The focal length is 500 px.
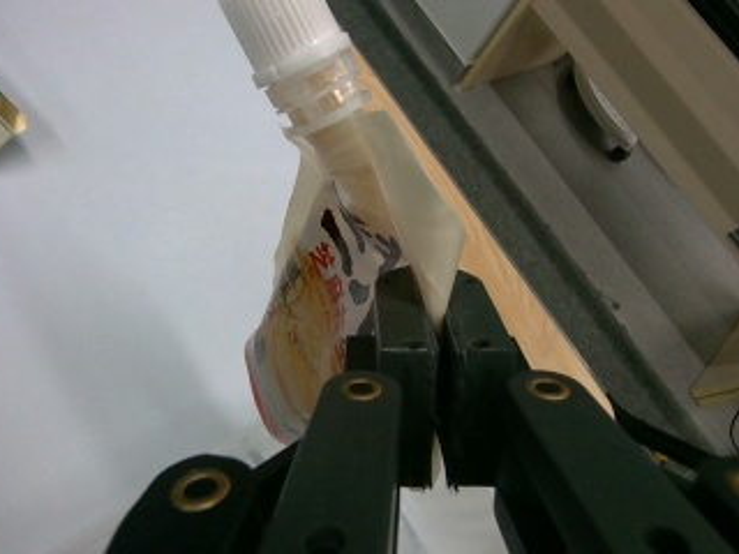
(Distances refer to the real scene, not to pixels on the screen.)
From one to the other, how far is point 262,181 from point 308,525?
370 millimetres

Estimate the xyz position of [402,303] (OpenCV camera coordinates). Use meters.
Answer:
(0.006, 0.005, 0.092)

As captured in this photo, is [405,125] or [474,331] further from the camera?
[405,125]

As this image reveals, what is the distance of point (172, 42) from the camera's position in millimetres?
420

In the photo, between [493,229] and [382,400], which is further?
[493,229]

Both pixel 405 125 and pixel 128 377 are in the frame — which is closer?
pixel 128 377

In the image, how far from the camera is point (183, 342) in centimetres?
32.2

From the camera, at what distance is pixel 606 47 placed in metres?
1.222

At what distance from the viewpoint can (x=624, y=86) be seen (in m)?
1.229

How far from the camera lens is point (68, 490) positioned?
26.7 cm

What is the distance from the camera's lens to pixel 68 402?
11.17 inches

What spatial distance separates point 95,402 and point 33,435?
0.106ft

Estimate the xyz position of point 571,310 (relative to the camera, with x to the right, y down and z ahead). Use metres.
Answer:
(0.557, 0.092, 1.368)

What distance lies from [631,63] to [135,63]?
1196 millimetres

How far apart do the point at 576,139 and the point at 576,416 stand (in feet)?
6.098

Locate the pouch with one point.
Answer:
(338, 264)

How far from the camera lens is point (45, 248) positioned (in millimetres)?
313

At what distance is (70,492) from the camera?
0.876ft
